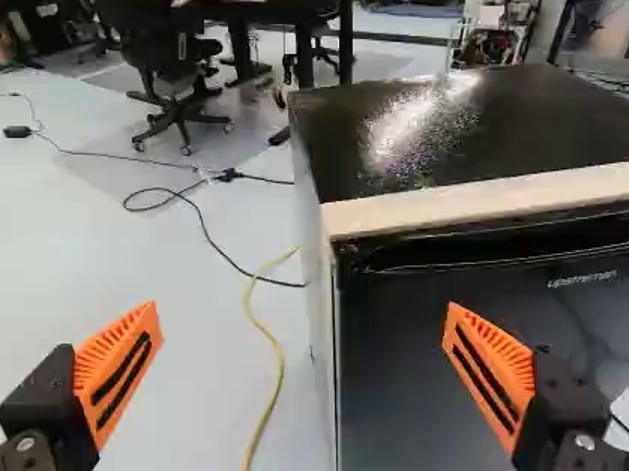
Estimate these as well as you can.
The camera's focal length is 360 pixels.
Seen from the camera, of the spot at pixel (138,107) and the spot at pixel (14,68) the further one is the spot at pixel (14,68).
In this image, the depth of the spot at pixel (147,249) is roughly 1.53 m.
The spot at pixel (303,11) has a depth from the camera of 1.66 m.
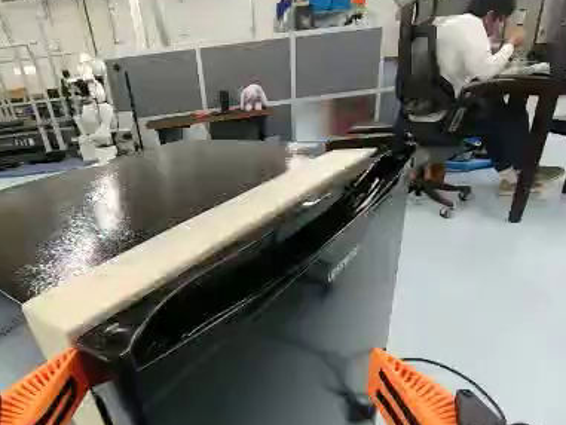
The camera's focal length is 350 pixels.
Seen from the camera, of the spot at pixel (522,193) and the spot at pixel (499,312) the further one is the spot at pixel (522,193).
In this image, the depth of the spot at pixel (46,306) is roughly 0.16 m.
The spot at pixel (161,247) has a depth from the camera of 0.23 m.
